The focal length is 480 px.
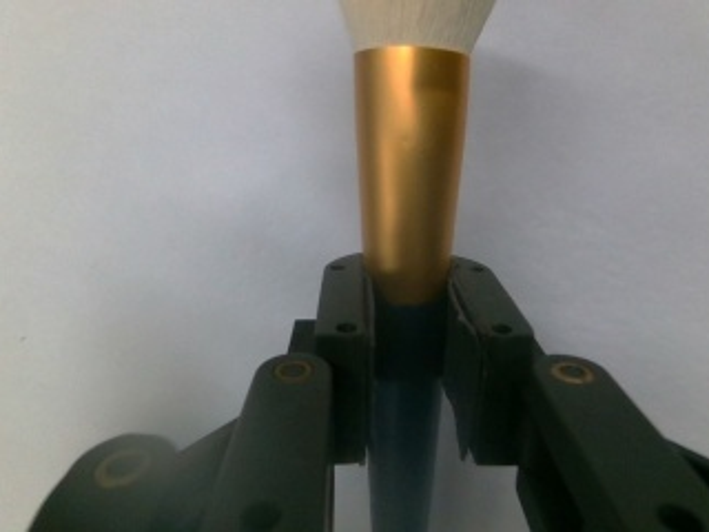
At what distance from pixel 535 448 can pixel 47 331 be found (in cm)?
14.3

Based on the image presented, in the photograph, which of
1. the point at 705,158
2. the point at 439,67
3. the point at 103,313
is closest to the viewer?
the point at 439,67

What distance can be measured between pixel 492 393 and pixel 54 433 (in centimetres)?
14.0

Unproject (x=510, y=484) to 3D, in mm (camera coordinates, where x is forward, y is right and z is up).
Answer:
(133, 44, -61)

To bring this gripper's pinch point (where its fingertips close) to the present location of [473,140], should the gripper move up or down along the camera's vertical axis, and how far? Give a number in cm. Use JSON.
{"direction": "up", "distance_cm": 4.0}

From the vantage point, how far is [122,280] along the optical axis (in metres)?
0.144

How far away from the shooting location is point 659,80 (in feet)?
0.407

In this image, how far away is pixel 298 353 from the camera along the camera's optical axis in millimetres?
75

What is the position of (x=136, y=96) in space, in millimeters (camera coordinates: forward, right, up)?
(141, -64, 50)

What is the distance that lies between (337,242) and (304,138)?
0.101 ft

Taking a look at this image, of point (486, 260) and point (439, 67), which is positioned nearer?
point (439, 67)

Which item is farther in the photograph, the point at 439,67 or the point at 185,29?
the point at 185,29

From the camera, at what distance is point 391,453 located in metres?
0.100

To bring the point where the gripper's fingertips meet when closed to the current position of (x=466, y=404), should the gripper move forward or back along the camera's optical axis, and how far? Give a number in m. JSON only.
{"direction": "back", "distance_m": 0.032}

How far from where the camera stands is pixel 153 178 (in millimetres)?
142

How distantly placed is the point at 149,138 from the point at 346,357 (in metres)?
0.103

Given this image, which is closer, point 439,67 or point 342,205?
point 439,67

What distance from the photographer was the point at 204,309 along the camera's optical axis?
142 millimetres

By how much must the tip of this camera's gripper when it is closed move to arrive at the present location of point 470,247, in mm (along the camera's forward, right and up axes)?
(19, 22, 11)

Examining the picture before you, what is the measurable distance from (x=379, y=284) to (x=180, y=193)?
0.078 m

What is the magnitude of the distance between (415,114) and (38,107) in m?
0.126

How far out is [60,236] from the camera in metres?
0.146

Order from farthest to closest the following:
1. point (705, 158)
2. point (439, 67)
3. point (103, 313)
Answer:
point (103, 313)
point (705, 158)
point (439, 67)

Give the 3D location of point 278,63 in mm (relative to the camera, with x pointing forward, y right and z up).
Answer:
(136, -22, 57)

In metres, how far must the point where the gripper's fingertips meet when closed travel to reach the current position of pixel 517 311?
0.036

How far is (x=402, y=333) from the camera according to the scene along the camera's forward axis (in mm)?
93

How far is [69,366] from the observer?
14.7 centimetres
